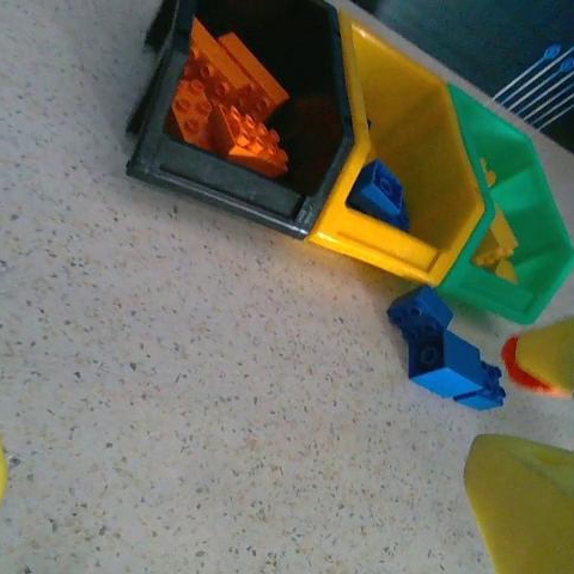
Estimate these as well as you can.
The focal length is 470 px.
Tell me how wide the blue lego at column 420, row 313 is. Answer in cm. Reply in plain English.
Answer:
The blue lego at column 420, row 313 is approximately 3.6 cm in width.
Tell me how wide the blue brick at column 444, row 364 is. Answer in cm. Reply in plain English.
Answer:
The blue brick at column 444, row 364 is approximately 5.0 cm in width.
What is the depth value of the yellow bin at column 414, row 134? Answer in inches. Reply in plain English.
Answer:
Measured from the camera, the yellow bin at column 414, row 134 is 15.7 in away.
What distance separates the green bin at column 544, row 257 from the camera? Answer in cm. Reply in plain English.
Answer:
The range from the camera to the green bin at column 544, row 257 is 39.3 cm.
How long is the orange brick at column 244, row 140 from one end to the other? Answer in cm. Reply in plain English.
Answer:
The estimate for the length of the orange brick at column 244, row 140 is 5.9 cm.
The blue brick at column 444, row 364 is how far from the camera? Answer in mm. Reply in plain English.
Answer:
The blue brick at column 444, row 364 sits 311 mm from the camera.
